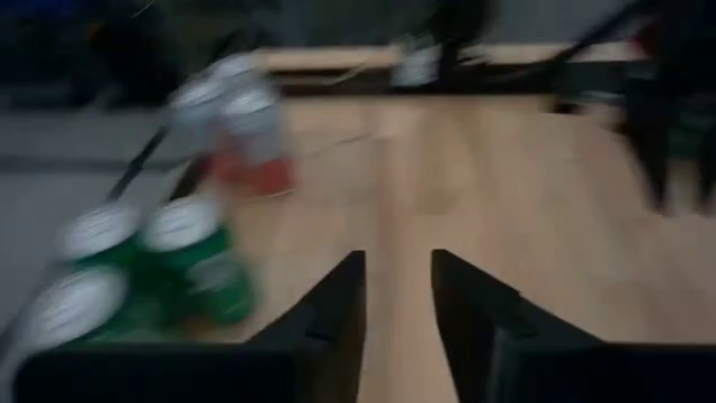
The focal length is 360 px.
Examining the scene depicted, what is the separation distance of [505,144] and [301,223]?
30.4 cm

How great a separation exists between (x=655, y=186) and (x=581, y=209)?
0.168 m

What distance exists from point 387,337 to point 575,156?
357 millimetres

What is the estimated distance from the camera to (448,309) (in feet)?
0.287

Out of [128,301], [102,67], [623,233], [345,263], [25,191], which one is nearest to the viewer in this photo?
[345,263]

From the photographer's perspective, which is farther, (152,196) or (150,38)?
(150,38)

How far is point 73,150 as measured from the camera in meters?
1.973

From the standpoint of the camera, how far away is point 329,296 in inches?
2.96

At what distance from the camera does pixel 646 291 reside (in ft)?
1.147

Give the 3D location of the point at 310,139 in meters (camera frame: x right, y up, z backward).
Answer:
(-0.075, 0.099, -0.544)

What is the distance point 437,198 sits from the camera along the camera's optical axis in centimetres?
44.9

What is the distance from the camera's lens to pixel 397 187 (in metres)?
0.466

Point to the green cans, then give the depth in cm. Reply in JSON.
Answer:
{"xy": [191, 263], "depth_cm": 27.2}

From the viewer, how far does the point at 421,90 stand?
61.8 cm

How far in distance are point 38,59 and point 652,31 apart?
3076 mm

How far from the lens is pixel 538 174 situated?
0.466 metres

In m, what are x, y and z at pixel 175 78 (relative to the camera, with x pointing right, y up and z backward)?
(-1.138, 0.773, -2.206)

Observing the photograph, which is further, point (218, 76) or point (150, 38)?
point (150, 38)
